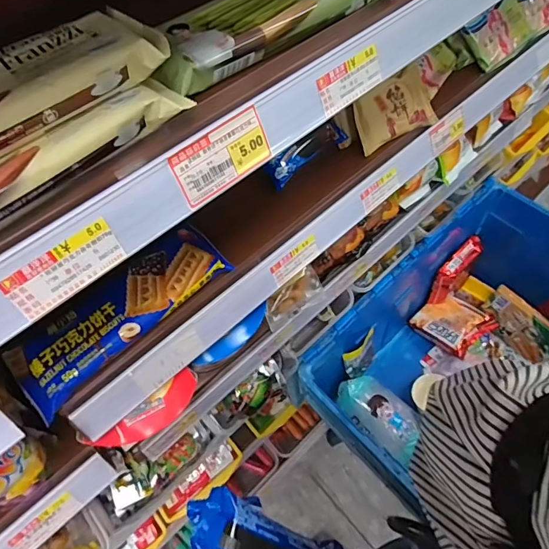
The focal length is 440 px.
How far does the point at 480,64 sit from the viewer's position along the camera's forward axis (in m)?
0.590

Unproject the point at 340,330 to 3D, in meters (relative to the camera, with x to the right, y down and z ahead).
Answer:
(0.110, 0.090, 0.747)

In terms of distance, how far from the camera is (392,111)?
0.512 meters

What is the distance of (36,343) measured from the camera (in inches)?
14.80

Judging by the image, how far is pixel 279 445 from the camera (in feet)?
3.957

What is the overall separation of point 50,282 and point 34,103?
0.310 ft

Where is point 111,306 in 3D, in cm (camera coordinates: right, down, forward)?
(-14.9, 2.8, 39.3)

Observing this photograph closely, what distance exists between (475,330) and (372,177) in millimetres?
601

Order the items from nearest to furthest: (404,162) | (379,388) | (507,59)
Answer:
(404,162) < (507,59) < (379,388)

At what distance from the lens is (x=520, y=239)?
93.8cm

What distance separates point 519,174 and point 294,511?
1.110 m

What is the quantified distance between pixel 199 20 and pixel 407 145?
33.0cm

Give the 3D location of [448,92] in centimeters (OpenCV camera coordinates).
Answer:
(22.9, -24.3, 56.9)

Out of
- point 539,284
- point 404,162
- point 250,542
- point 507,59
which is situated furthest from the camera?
point 539,284

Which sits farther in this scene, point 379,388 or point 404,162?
point 379,388

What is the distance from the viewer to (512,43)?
0.595m

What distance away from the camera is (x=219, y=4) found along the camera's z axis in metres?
0.290

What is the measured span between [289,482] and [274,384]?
0.776m

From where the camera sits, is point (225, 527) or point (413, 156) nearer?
point (225, 527)

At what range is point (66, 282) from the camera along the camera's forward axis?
242 millimetres

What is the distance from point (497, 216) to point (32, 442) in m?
0.917

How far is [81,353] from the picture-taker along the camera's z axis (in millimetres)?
370

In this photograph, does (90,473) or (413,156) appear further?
(413,156)
